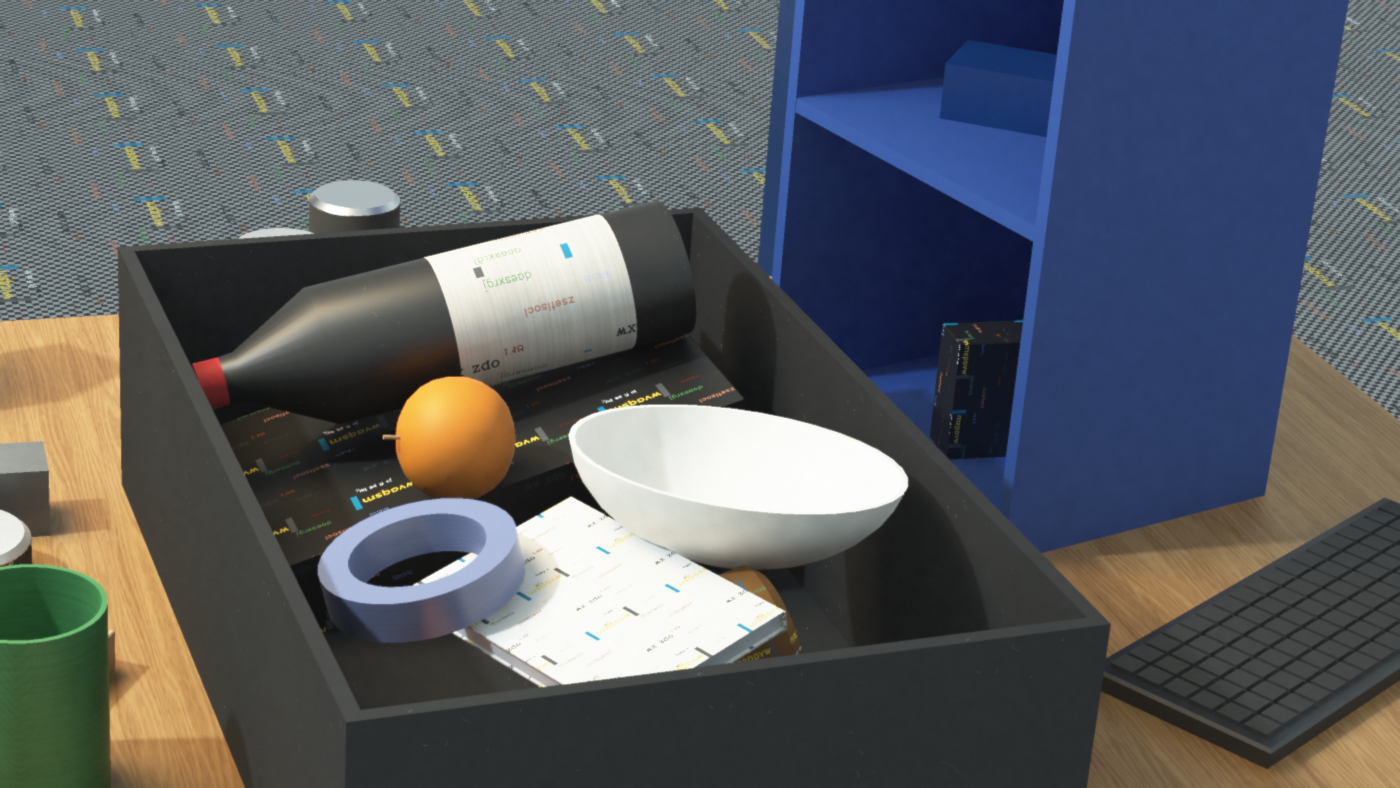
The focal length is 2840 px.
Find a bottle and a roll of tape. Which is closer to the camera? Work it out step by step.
Bottle: at (466, 318), depth ≈ 174.7 cm
Roll of tape: at (429, 599), depth ≈ 147.9 cm
Comparison: 147.9 < 174.7
Answer: roll of tape
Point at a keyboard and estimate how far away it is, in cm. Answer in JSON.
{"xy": [1278, 645], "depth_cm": 176.2}
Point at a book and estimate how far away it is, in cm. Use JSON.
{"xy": [613, 605], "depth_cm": 150.6}
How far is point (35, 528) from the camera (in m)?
1.811
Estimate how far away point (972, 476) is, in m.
1.966
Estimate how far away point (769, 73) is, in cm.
582.0
